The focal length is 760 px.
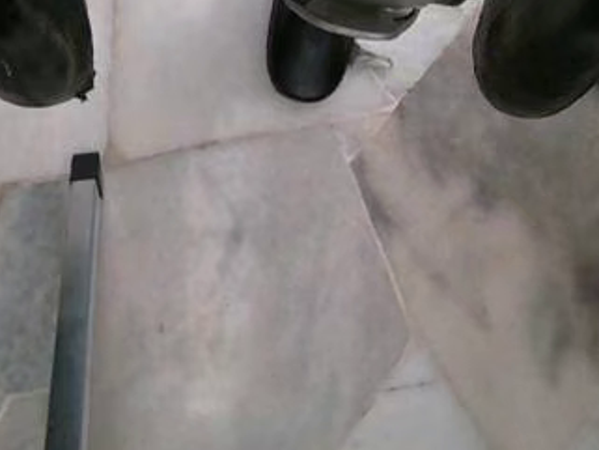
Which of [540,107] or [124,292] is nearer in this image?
[540,107]

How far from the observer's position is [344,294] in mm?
661

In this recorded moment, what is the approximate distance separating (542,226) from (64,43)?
62.5 centimetres

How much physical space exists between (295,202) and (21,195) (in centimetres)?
22.9

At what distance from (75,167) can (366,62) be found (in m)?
0.257

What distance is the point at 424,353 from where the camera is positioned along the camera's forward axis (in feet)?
2.201

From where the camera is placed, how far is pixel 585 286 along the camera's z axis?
671 millimetres

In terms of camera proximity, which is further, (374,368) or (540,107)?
(374,368)

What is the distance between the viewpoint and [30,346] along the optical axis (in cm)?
62.5

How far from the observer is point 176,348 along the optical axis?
0.658m

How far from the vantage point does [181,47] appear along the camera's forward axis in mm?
622

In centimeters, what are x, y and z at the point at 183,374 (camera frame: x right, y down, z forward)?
(-9.8, 12.5, 65.9)

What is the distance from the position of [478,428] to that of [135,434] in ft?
0.964

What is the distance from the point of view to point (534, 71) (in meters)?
0.090

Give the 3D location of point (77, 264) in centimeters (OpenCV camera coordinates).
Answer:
(-16.9, 2.9, 57.7)

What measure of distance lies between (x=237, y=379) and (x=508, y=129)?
0.314 meters

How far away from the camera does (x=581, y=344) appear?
2.224 feet

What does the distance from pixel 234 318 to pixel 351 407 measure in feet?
0.414

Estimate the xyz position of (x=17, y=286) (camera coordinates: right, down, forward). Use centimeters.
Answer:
(-23.0, 4.9, 62.1)

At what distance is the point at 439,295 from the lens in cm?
66.7

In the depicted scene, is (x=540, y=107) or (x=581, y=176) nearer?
(x=540, y=107)
